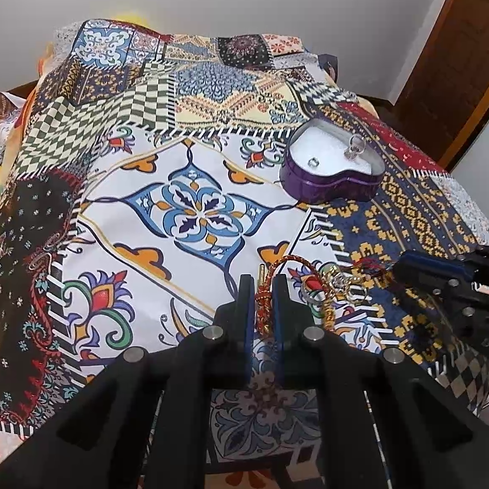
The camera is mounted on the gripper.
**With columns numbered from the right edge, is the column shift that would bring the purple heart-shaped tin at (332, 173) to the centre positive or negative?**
positive

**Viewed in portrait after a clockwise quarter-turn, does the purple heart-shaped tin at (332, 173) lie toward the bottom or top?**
bottom

